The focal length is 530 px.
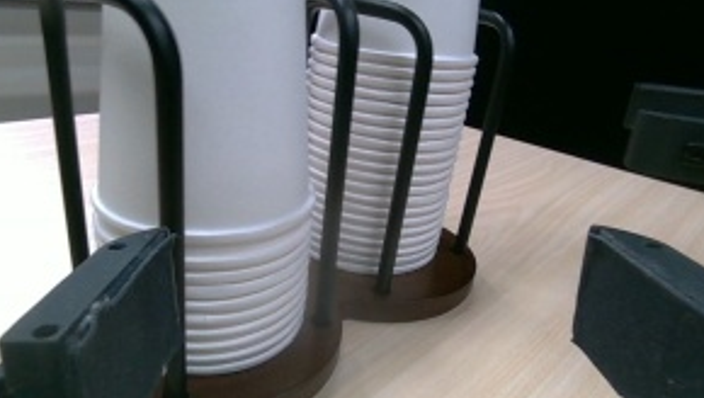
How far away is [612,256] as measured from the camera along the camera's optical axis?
0.288 feet

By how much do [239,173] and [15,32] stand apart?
158.4cm

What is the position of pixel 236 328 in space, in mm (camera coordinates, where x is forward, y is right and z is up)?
(166, -37, -42)

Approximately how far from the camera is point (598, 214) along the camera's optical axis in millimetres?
391

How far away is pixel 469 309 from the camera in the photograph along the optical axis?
249 millimetres

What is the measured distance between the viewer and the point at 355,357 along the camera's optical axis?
0.205m

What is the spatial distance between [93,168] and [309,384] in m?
0.262

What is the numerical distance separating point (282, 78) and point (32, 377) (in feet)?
0.364

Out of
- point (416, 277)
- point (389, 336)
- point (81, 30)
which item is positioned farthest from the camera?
point (81, 30)

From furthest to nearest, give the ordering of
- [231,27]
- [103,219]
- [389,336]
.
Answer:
[389,336], [103,219], [231,27]

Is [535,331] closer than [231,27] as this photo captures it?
No

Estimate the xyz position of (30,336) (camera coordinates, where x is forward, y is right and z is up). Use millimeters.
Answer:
(60, -38, -16)

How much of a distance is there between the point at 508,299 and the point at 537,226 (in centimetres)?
10.7

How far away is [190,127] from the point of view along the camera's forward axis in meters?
0.144

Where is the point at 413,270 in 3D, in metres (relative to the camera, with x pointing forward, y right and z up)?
(0.252, 0.029, -0.034)

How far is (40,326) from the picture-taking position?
0.203 feet

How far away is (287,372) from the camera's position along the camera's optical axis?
0.175 metres

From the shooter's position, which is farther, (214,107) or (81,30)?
(81,30)

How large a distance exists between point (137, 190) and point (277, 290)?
0.054 m

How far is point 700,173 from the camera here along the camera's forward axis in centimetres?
20.0

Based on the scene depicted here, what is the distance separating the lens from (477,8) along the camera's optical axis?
0.738 ft

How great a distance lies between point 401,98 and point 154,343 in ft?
0.503

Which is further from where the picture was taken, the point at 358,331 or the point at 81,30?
the point at 81,30
